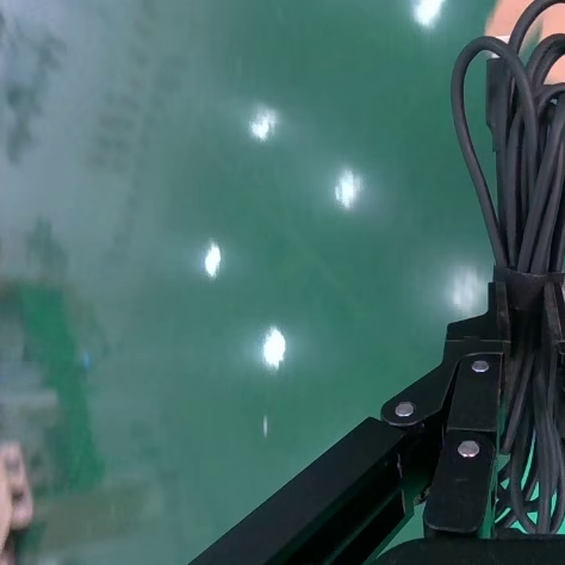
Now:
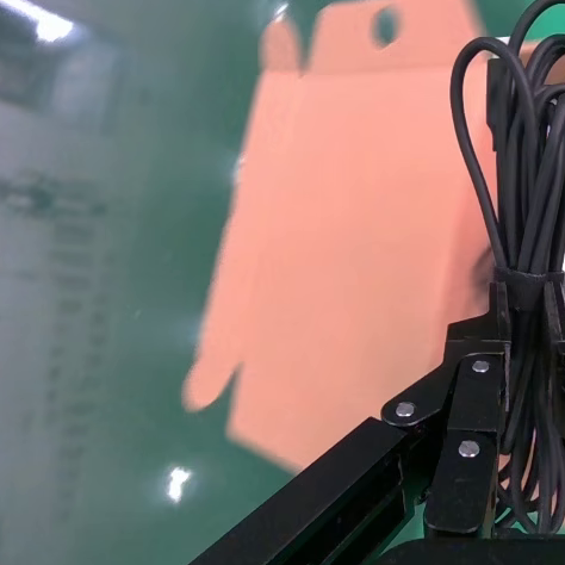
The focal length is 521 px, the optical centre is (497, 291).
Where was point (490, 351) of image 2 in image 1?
on the gripper
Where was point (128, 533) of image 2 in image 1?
[359, 163]
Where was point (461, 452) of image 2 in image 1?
on the gripper
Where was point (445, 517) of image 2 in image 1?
on the gripper
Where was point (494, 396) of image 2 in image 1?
on the gripper
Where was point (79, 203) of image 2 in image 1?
out of view
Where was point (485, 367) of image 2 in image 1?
on the gripper
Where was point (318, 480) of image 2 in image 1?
on the gripper
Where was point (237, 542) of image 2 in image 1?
on the gripper
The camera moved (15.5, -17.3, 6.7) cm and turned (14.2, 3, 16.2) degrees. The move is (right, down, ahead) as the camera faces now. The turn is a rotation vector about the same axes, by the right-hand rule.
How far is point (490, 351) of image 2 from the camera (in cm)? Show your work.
Same point in image 1: it moves with the camera, so can't triangulate
Depth ≈ 13.2 cm
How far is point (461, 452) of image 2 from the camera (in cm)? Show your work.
Same point in image 1: it moves with the camera, so can't triangulate
Depth ≈ 9.4 cm
